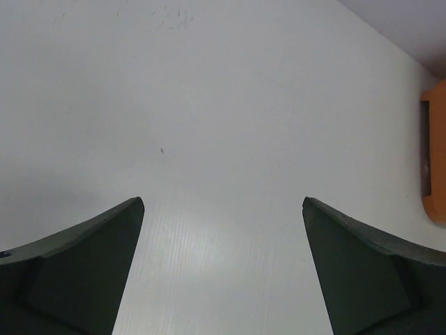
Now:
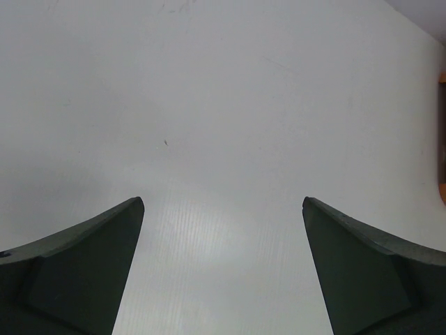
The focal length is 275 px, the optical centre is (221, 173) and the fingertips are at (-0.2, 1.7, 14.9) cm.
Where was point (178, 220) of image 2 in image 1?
[172, 225]
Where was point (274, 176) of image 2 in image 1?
[266, 185]
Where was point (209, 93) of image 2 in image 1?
[204, 104]
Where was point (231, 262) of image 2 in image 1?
[223, 270]
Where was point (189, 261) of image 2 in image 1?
[182, 269]
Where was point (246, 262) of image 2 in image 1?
[237, 271]
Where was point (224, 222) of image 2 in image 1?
[217, 230]
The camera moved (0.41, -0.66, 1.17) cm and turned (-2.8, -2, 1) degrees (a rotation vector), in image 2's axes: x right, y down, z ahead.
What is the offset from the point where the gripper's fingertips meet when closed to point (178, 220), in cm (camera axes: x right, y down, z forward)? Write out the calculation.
Match in image 1: (172, 225)
Lens distortion: small
Without the rotation = (172, 225) rotated by (2.8, 2, -1) degrees = (183, 212)
Shift in y = 212 - 220 = -8 px, too small to triangulate
Depth by eye: about 33.0 cm
Right of the camera = (x - centre x) * depth / focal length = (178 - 221) * 33.0 / 275 = -5.2 cm
Down from the camera = (y - centre y) * depth / focal length = (220 - 173) * 33.0 / 275 = 5.6 cm
From the fingertips = (right, down, depth) - fingertips = (-5.2, 5.6, 33.0) - (-0.2, 1.7, 14.9) = (-5.0, 3.9, 18.1) cm
If I closed now, would that point be between the fingertips? no
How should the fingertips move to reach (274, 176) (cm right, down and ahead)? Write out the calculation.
Match in image 1: (266, 185)
Lens distortion: small
Without the rotation = (266, 185) rotated by (2.8, 2, -1) degrees = (276, 171)
Shift in y = 171 - 176 = -5 px, too small to triangulate
Depth by eye: about 39.0 cm
Right of the camera: about 7.6 cm
Down from the camera: about 0.3 cm
From the fingertips = (right, down, depth) - fingertips = (7.6, 0.3, 39.0) - (-0.2, 1.7, 14.9) = (7.8, -1.4, 24.1) cm
If I closed now, would that point be between the fingertips? no
